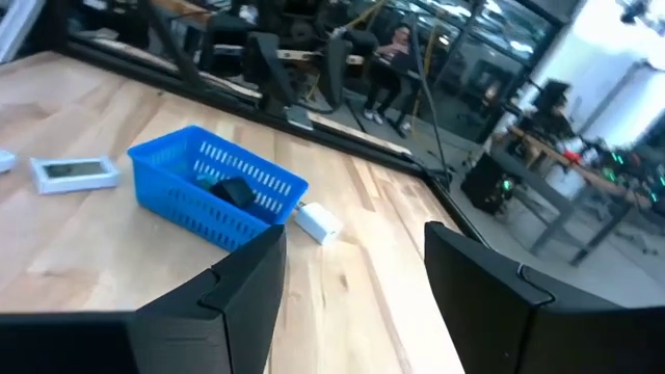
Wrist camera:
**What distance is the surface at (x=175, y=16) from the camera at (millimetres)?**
1381 millimetres

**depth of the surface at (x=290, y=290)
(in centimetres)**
32.3 centimetres

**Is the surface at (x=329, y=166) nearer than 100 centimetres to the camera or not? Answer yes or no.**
yes

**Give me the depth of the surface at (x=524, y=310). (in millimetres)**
61 millimetres

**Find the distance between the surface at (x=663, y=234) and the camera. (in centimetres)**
341.5 centimetres

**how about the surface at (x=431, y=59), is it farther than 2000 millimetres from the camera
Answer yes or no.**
yes

